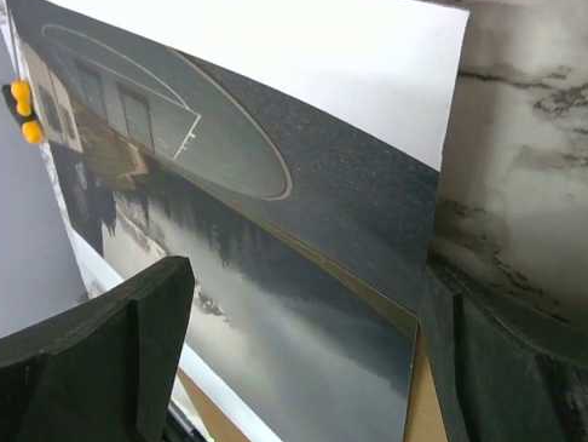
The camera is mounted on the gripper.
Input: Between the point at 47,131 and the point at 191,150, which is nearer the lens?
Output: The point at 191,150.
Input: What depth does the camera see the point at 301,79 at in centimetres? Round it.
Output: 16 centimetres.
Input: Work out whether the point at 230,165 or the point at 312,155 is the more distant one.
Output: The point at 230,165.
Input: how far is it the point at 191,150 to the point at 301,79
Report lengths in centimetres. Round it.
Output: 9 centimetres.
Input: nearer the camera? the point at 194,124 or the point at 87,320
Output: The point at 87,320.
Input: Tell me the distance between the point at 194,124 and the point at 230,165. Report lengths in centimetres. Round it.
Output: 3 centimetres.
